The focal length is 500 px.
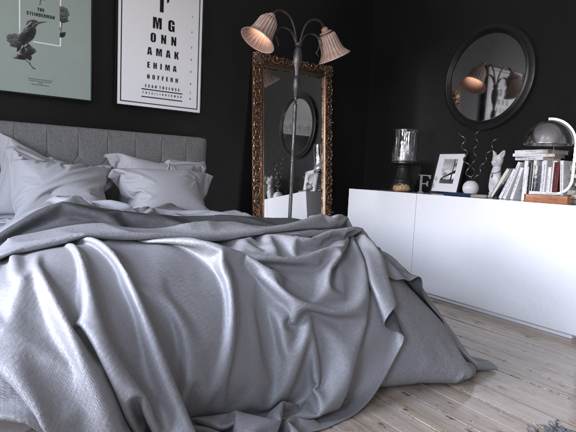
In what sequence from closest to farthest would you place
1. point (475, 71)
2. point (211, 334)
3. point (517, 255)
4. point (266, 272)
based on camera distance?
point (211, 334) < point (266, 272) < point (517, 255) < point (475, 71)

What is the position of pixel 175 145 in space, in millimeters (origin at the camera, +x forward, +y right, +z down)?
(4477, -1007, -718)

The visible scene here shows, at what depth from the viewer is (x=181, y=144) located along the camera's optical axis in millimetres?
4509

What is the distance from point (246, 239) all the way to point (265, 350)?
56cm

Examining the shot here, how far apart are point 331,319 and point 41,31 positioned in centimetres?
336

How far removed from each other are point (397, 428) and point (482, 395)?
1.95ft

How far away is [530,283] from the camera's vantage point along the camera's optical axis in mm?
3485

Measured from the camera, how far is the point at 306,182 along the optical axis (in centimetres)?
532

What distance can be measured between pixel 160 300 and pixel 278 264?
0.58 m

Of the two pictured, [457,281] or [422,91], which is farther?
[422,91]

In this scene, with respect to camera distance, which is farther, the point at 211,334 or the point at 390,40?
the point at 390,40

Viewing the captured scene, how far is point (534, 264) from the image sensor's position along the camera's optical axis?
11.3ft

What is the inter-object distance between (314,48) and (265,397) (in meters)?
4.25

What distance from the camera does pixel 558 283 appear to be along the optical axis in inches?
130

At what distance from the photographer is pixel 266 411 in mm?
2038

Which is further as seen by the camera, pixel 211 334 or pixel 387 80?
pixel 387 80

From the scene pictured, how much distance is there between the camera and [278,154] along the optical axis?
16.8 feet

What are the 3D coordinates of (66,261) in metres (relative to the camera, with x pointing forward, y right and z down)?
(1.85, -0.82, 0.13)

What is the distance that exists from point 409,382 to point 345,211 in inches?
141

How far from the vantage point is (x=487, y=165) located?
14.8 ft

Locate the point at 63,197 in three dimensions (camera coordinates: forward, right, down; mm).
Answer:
(2982, -1344, -169)

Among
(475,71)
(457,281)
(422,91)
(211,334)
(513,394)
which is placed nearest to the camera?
(211,334)

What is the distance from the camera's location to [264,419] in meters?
1.82
